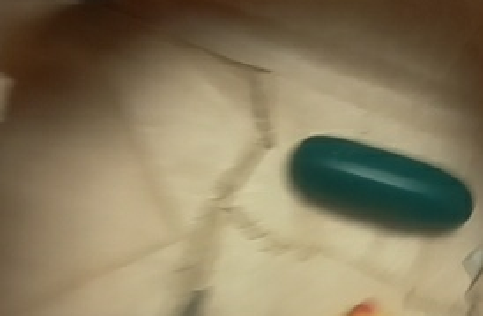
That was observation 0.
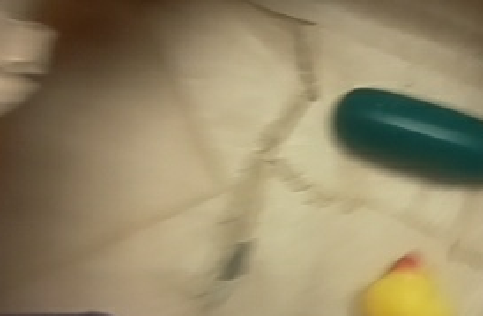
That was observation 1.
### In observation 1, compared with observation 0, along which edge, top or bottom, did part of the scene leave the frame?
Top

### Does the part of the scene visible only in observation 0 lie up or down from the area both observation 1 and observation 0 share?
Up

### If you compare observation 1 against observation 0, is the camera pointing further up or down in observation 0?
Up

